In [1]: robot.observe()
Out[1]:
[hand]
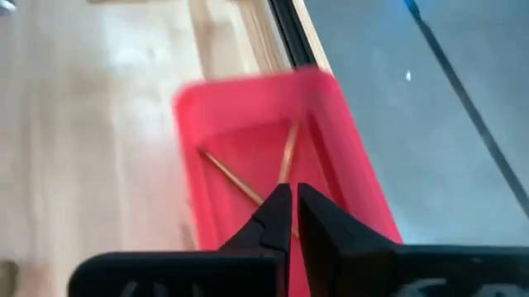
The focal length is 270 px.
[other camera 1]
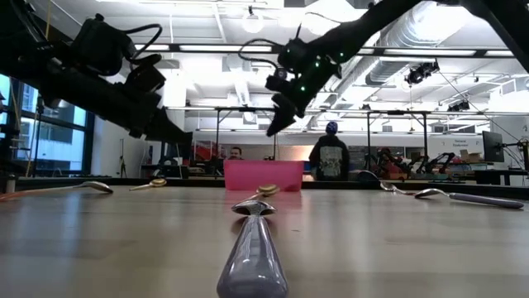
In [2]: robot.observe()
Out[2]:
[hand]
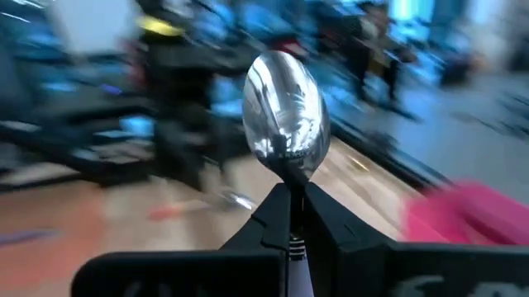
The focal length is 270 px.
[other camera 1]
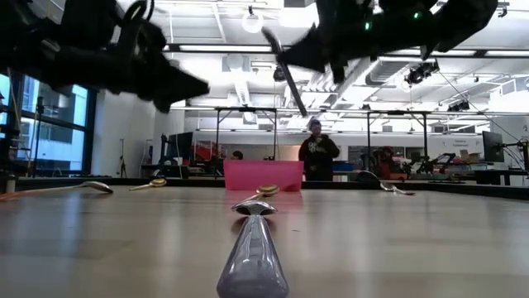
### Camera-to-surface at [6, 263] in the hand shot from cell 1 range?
about 18.8 centimetres

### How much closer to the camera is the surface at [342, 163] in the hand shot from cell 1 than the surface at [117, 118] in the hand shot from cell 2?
60.0 centimetres

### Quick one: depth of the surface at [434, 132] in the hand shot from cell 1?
about 143.6 centimetres

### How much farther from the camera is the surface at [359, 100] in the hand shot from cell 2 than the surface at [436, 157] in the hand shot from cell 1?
185.0 centimetres

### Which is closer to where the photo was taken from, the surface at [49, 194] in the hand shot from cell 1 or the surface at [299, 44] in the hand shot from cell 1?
the surface at [49, 194] in the hand shot from cell 1

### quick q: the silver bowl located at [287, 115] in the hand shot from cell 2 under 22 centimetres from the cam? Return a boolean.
true

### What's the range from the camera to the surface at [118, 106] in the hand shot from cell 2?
about 81.2 centimetres

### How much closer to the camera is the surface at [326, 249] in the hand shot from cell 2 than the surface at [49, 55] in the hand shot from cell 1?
18.7 centimetres

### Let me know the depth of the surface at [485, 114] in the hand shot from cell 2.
about 295.0 centimetres

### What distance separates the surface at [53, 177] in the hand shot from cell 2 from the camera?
about 52.7 centimetres

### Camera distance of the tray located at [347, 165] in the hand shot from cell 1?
about 21.9 centimetres

